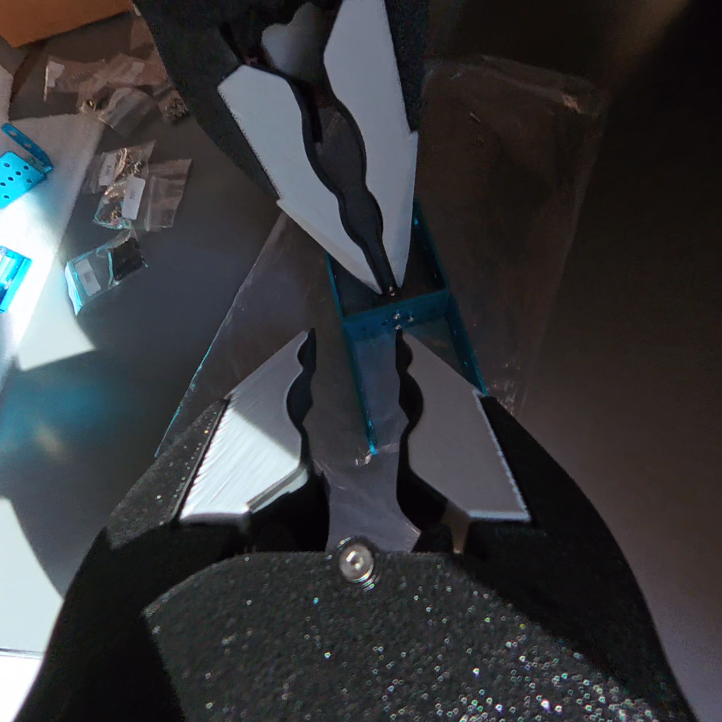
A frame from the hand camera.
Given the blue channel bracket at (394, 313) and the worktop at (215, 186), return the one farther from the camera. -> worktop
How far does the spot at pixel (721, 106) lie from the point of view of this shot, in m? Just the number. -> 0.178
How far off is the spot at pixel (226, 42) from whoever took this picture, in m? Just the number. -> 0.107
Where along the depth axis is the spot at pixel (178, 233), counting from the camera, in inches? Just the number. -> 8.6
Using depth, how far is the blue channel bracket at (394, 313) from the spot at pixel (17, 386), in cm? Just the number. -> 25.1
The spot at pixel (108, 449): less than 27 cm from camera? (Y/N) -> Y
